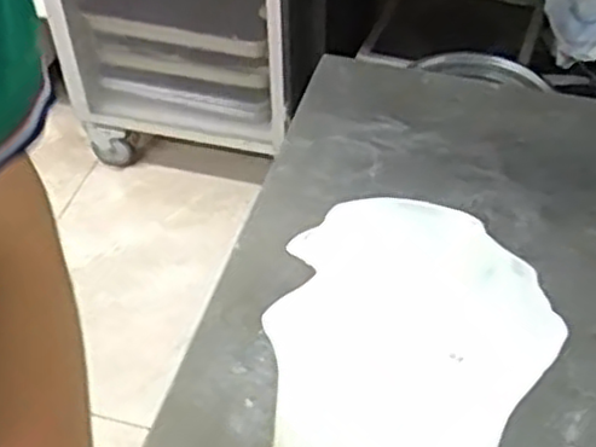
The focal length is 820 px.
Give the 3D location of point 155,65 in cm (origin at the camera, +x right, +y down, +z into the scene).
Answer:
(-30.2, -33.4, 176.1)

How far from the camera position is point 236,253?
0.596 m

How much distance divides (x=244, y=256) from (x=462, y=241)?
160mm

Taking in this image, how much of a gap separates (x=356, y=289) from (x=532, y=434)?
154mm

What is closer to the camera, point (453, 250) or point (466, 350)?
point (466, 350)

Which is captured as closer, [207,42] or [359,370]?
[359,370]

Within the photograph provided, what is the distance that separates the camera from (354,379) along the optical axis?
51.7 centimetres

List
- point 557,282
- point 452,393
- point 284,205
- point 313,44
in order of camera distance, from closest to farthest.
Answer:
point 452,393 → point 557,282 → point 284,205 → point 313,44

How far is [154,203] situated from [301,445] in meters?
1.379

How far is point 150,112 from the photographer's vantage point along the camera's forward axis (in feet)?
6.011

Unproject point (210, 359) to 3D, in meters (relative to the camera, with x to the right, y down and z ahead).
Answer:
(-0.057, 0.089, 0.536)

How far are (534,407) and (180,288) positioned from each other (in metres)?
1.242

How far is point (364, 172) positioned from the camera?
652mm

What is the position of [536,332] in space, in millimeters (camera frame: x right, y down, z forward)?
(158, 73, 536)

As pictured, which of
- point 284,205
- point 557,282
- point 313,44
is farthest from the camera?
point 313,44

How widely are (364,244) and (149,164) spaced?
4.436ft

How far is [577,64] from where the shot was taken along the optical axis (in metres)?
1.654

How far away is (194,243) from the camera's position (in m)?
1.748

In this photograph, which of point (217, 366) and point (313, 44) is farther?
point (313, 44)

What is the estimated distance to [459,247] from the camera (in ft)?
1.944

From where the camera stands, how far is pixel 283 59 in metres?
1.575

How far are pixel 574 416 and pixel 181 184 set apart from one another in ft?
4.687

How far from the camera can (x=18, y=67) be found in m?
0.291
